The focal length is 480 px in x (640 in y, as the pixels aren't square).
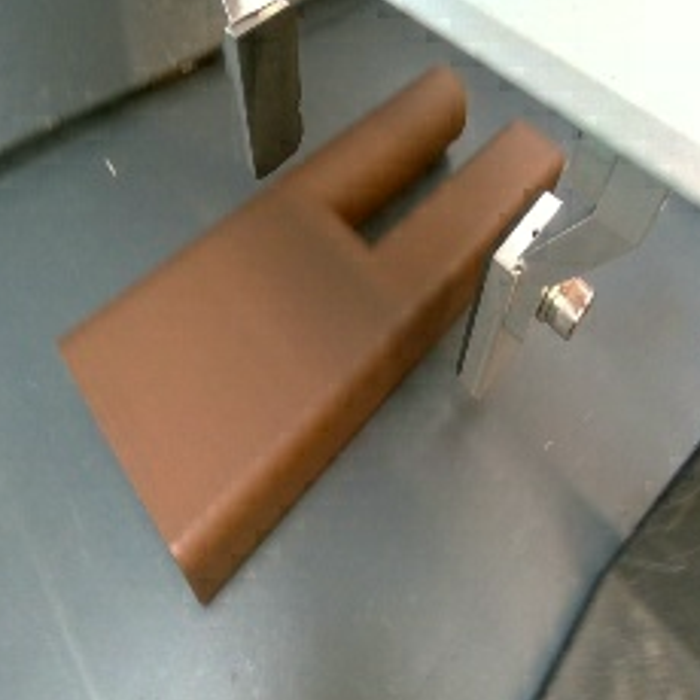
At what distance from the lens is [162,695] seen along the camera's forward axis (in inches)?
4.08

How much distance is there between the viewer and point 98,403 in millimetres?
107

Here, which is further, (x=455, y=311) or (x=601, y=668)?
(x=455, y=311)

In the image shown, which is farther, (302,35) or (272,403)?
(302,35)

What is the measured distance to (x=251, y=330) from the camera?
11.9cm

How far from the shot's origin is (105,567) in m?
0.114

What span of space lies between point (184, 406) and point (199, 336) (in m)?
0.015

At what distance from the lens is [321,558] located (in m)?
0.119

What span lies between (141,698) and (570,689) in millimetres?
93

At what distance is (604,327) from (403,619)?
0.100 metres

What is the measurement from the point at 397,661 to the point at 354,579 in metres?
0.017

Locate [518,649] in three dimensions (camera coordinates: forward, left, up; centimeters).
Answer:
(11.3, -4.0, -5.3)

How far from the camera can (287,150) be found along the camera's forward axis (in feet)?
0.505

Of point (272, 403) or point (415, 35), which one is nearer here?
point (272, 403)

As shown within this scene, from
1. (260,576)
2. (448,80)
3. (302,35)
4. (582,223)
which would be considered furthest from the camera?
(302,35)

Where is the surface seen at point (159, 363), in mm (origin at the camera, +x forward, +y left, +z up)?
(113, 45, -2)

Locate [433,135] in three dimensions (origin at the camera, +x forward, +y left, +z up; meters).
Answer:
(0.171, -0.030, 0.059)

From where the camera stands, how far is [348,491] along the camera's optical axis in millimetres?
127

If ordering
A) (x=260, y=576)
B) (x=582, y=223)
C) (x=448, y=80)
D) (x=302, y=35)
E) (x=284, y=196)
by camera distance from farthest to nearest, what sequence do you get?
1. (x=302, y=35)
2. (x=448, y=80)
3. (x=284, y=196)
4. (x=260, y=576)
5. (x=582, y=223)

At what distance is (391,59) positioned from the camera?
0.223 m

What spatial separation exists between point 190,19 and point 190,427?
0.501 feet

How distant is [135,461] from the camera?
102mm

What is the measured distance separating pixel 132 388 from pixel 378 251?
0.069 metres
